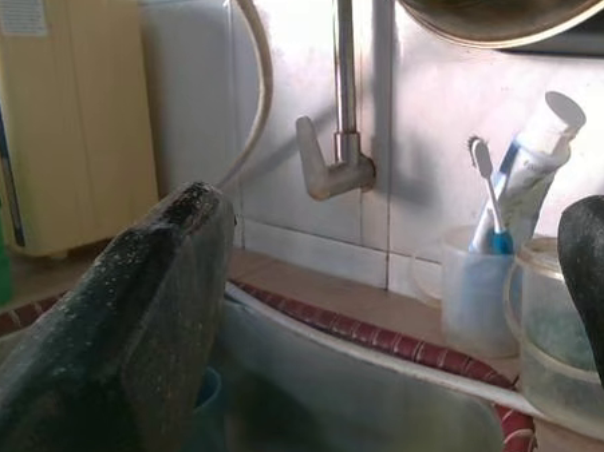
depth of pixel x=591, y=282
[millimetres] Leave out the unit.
87

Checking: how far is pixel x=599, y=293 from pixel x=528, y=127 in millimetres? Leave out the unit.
253

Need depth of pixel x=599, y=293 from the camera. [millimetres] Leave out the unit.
84

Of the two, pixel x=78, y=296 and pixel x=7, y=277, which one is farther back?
pixel x=7, y=277

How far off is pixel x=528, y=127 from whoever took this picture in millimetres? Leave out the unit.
310

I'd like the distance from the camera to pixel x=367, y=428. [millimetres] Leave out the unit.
433

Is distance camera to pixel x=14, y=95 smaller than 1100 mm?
Yes

